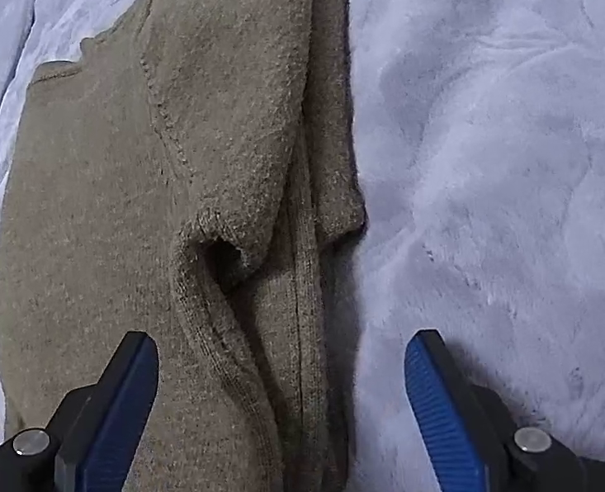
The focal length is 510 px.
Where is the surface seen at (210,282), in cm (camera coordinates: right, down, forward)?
(-2.7, 1.1, 14.8)

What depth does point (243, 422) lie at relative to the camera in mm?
134

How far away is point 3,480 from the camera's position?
64 millimetres

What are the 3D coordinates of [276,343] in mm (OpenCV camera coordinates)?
(-7, 28, 145)

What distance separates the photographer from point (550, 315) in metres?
0.107

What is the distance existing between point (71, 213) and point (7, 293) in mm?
59

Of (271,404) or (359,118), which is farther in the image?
(359,118)

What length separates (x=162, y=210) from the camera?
0.603 feet

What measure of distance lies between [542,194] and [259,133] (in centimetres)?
8.8

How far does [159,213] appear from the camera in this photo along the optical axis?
184 millimetres

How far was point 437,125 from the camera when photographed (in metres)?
0.150

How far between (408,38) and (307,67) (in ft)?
0.141

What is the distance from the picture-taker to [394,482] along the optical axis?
11.9cm

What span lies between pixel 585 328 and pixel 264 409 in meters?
0.083

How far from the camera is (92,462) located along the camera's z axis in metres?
0.073

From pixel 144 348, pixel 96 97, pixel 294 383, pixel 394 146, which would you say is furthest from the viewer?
pixel 96 97

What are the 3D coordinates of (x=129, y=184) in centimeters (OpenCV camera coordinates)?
(-7.2, -2.5, 20.2)

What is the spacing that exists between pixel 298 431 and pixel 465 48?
12.5cm

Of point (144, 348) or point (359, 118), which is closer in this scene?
point (144, 348)

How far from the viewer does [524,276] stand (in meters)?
0.115

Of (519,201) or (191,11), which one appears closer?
(519,201)

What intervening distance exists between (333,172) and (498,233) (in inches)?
2.39

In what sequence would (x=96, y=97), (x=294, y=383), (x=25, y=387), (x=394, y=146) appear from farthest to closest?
1. (x=96, y=97)
2. (x=25, y=387)
3. (x=394, y=146)
4. (x=294, y=383)
